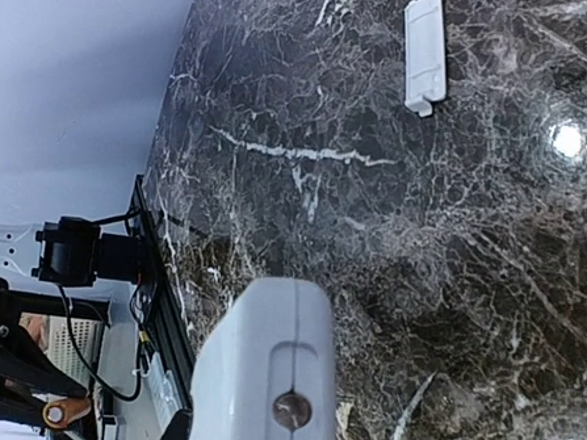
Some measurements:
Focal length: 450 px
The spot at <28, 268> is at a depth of 48.1 cm.
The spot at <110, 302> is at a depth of 81.5 cm.
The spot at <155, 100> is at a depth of 69.1 cm.
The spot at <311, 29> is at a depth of 28.9 cm.
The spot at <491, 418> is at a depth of 14.1 cm.
